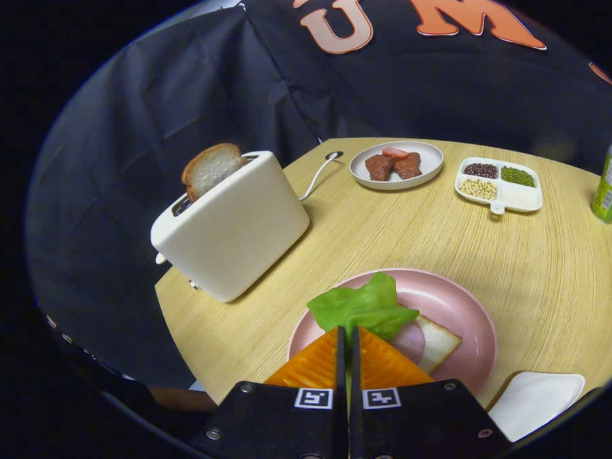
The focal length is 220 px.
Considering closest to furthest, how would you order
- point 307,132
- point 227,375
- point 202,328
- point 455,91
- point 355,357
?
1. point 355,357
2. point 227,375
3. point 202,328
4. point 455,91
5. point 307,132

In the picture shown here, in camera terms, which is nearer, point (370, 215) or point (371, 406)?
point (371, 406)

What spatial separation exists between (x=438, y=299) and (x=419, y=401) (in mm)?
177

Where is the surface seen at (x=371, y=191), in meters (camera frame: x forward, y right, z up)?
(0.408, 0.122, 0.084)

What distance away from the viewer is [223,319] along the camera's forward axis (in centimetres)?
30.9

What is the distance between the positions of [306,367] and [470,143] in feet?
2.382

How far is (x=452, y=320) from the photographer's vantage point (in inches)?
6.62

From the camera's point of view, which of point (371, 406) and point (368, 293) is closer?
point (371, 406)

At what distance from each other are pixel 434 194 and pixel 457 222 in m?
0.086

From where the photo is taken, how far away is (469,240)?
9.29 inches

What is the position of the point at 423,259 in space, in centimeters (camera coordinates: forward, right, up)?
(25.2, 14.7, -4.3)

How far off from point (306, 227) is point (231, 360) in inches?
10.49

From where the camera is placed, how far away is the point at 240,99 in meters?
0.835

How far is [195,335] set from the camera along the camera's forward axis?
30.2cm

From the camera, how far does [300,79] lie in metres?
0.810

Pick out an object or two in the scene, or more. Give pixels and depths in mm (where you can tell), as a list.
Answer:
- white tray (534, 400)
- wooden table (542, 272)
- white toaster (234, 227): 284 mm
- pink plate (463, 311): 164 mm
- leafy greens (365, 308): 148 mm

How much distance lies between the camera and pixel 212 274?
28.5cm

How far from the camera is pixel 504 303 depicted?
0.510 feet
